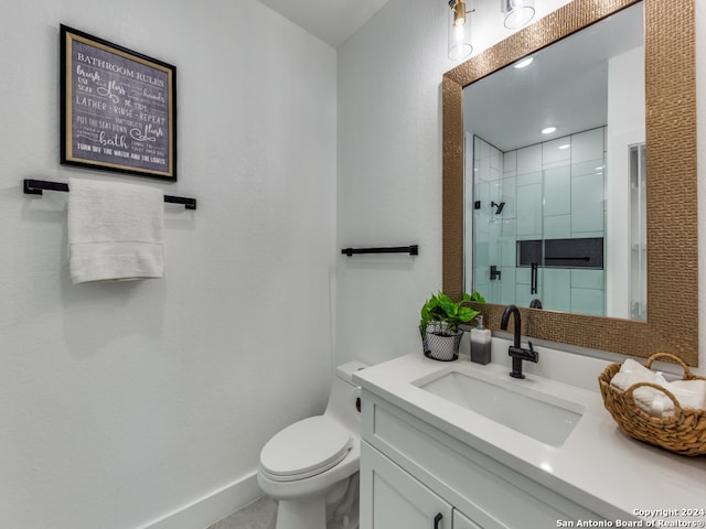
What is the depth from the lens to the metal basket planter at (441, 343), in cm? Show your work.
Opposite edges: (420, 333), (462, 333)
True size across the view ≈ 16.4 cm
Apparent size = 462 - 420 = 42 px
Focal length ≈ 300 px
Depth = focal length * true size / apparent size = 300 * 16.4 / 42 = 117.1 cm
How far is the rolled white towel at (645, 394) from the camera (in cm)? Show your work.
Opposite edges: (618, 372), (673, 413)
True size across the view ≈ 13.9 cm
Apparent size = sqrt((673 - 618)^2 + (413 - 372)^2) = 69 px
Depth = focal length * true size / apparent size = 300 * 13.9 / 69 = 60.4 cm
